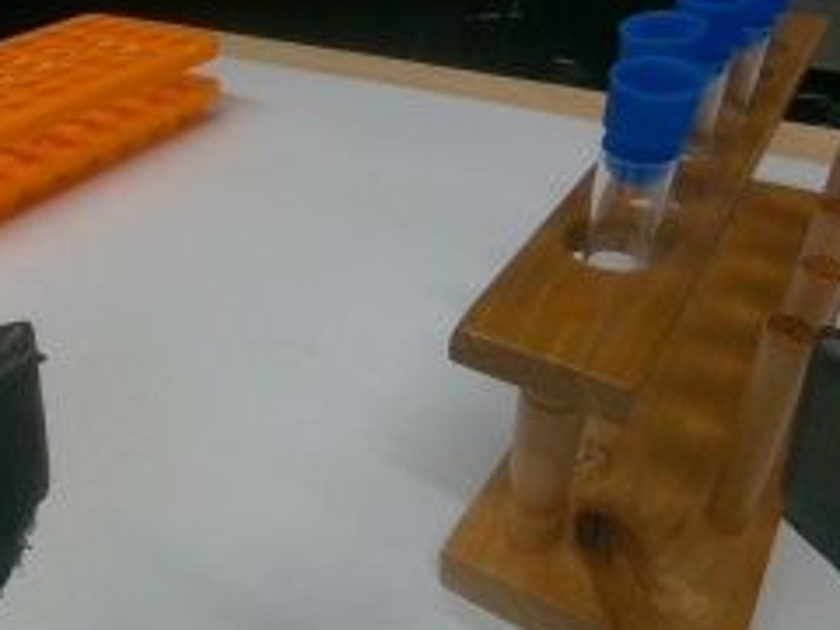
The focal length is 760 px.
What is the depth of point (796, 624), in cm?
18.2
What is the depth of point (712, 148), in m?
0.199
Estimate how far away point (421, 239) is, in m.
0.337
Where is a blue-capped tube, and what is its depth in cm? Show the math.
Position in the image: (659, 82)
Opposite edges: (610, 266), (662, 56)
Span in pixels = sqrt((662 - 610)^2 + (266 - 56)^2) = 216 px
Real span ≈ 4.2 cm
Depth = focal length * real span / span in pixels = 760 * 4.2 / 216 = 14.8 cm
